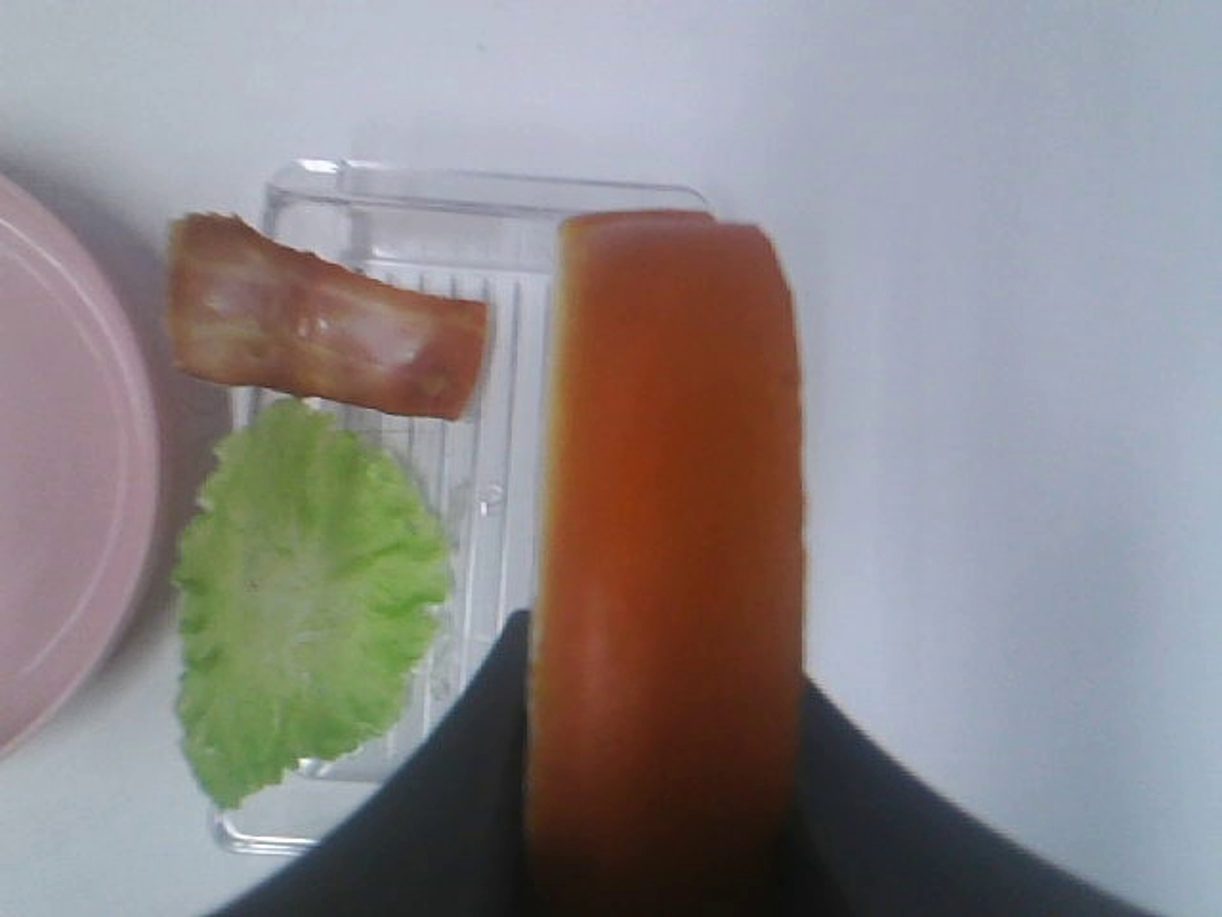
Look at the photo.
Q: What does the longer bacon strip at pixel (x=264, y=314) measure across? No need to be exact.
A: 4 cm
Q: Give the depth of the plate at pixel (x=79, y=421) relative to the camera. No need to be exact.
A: 31 cm
